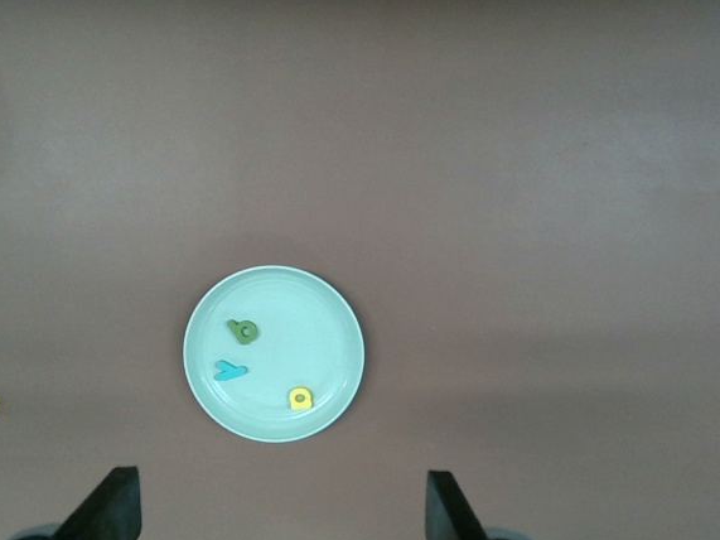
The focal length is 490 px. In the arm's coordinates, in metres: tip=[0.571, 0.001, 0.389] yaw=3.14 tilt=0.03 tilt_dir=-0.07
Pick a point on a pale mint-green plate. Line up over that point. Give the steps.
Pale mint-green plate: pixel (309, 342)
Where the gripper would land: (316, 317)
Gap right in the image ≈ -0.009 m
Gap up in the image ≈ -0.028 m
Image right, in the arm's axes = (cos(yaw), sin(yaw)) = (cos(3.14), sin(3.14)) = (-1.000, 0.002)
Image up, in the arm's axes = (-sin(yaw), cos(yaw)) = (-0.002, -1.000)
Move = gap right * image right + gap up * image up = -0.009 * (-1.000, 0.002) + (-0.028) * (-0.002, -1.000) = (0.009, 0.028) m
Target = tip + move = (0.571, 0.001) + (0.009, 0.028) = (0.580, 0.029) m
Distance to move = sqrt(0.009^2 + 0.028^2) = 0.029 m
Already lined up (within 0.02 m)? 0.029 >= 0.02, so no
